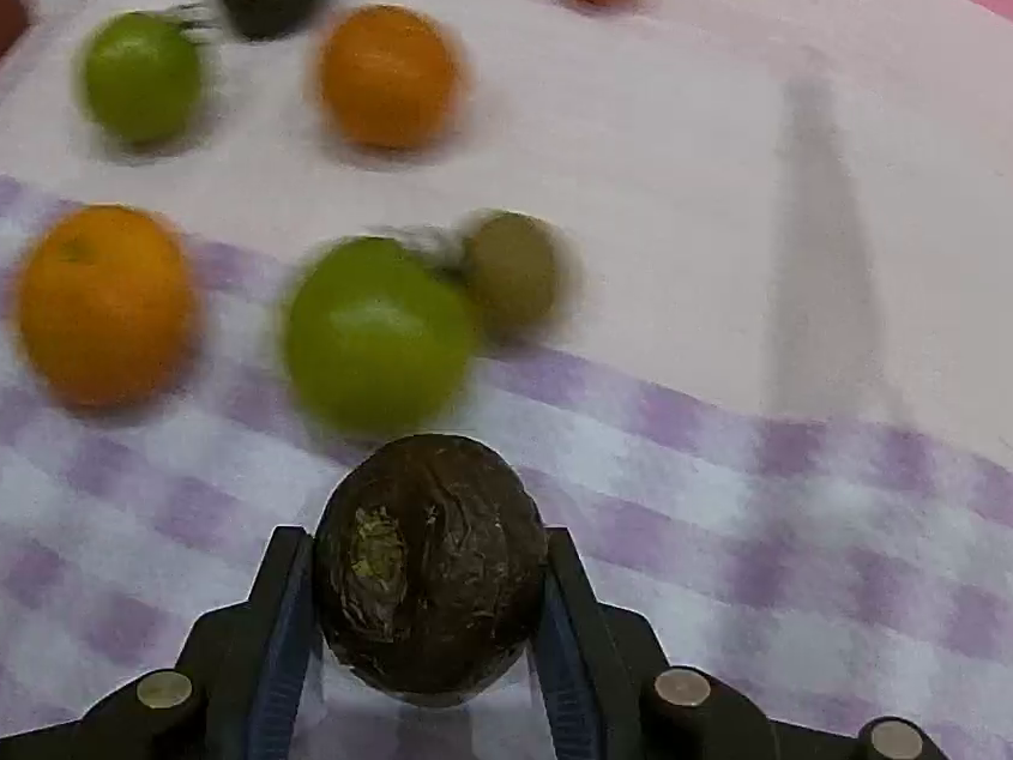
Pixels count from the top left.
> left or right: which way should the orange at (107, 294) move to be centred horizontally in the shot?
right
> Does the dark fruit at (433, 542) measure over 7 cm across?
no
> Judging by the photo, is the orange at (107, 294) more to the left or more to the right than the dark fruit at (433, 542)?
left
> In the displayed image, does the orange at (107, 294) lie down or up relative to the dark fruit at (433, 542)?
up
